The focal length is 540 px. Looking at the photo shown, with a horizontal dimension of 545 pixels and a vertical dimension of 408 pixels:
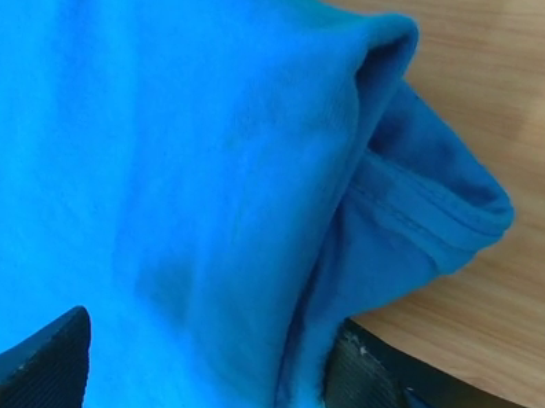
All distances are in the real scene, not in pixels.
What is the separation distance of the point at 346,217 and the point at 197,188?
3.8 centimetres

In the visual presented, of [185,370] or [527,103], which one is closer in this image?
[527,103]

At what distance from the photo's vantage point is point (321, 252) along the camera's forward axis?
12.6cm

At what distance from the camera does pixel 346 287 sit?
0.127 m

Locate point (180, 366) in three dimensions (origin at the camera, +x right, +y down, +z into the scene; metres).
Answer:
(-0.027, 0.048, 0.152)

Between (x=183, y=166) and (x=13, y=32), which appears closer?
(x=183, y=166)

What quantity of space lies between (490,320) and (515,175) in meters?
0.035

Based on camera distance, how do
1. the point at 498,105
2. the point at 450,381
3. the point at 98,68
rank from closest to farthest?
the point at 450,381 → the point at 498,105 → the point at 98,68

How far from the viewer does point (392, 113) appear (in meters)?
0.115

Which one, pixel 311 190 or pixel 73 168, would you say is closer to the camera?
pixel 311 190

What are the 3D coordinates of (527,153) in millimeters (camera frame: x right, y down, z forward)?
(52, -10, 116)

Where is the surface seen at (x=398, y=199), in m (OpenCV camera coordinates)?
(0.026, -0.001, 0.116)

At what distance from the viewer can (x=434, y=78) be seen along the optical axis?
0.394 ft

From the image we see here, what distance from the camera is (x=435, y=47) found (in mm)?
118

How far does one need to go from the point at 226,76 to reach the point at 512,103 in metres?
0.059

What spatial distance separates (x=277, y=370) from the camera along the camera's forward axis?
13.5cm

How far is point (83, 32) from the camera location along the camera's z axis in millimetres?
141

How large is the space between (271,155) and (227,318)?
0.148ft

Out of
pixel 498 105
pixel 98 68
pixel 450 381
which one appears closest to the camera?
pixel 450 381

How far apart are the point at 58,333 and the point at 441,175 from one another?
9.0cm

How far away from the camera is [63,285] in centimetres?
17.9

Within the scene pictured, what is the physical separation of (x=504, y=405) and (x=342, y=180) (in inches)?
2.01

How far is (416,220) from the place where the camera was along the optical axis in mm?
116
